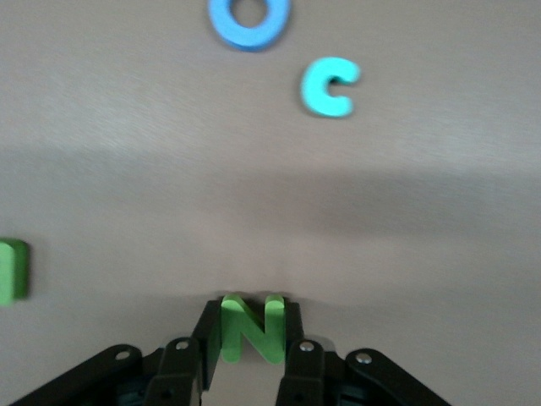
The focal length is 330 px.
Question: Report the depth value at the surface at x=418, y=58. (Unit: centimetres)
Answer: 14.7cm

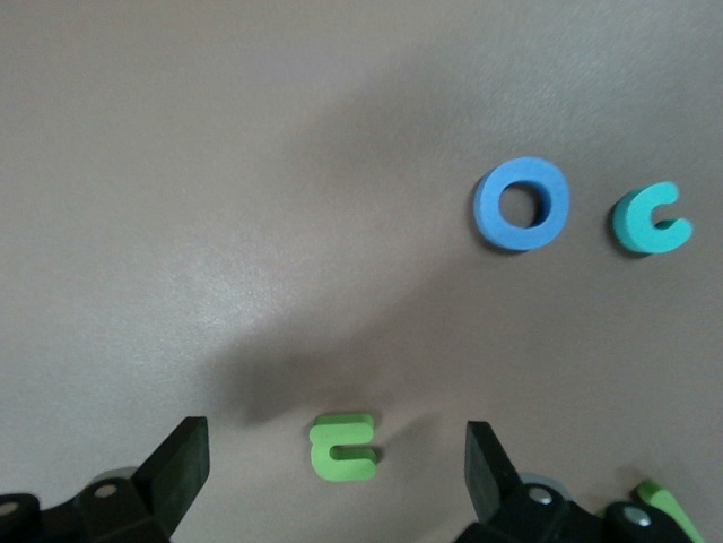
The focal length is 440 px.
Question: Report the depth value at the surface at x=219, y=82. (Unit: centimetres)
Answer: 15.8cm

